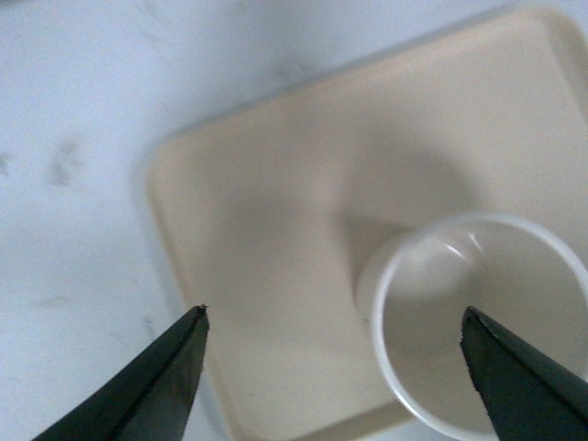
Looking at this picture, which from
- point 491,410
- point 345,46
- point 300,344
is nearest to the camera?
point 491,410

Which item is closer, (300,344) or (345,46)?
(300,344)

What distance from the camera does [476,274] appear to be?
0.743 ft

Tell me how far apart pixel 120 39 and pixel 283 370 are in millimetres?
252

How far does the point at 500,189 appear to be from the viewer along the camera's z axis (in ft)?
0.778

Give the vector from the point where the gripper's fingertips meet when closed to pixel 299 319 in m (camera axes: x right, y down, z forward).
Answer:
(-0.005, 0.038, 0.130)

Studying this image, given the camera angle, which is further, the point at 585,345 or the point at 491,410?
the point at 585,345

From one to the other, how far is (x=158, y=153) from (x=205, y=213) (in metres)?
0.052

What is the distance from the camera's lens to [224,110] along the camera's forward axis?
24.4 centimetres

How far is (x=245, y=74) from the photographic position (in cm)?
25.2

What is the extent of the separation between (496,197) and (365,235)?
89 millimetres

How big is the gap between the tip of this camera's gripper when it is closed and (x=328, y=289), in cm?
13.3

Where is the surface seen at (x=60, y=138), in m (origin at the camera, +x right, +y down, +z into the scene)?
(-0.160, -0.060, 0.250)

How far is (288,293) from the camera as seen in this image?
0.766 ft

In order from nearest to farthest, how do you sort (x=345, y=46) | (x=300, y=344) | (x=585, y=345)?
(x=585, y=345), (x=300, y=344), (x=345, y=46)

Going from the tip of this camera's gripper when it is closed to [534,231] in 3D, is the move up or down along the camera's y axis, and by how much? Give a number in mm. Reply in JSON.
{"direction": "up", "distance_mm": 19}

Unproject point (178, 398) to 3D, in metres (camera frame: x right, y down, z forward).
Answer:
(-0.026, 0.039, 0.082)

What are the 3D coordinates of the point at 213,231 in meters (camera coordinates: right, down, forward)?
(-0.052, 0.003, 0.239)

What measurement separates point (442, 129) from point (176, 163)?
0.586 ft

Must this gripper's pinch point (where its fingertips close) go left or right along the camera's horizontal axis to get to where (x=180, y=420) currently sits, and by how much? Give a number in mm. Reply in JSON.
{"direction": "left", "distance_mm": 35}

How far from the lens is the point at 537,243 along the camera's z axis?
0.176 meters

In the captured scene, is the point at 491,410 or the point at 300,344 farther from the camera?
the point at 300,344

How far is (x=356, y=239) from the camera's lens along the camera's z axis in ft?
0.774

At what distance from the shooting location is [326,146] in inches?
9.58

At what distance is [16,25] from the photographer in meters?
0.260

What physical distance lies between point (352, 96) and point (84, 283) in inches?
8.55
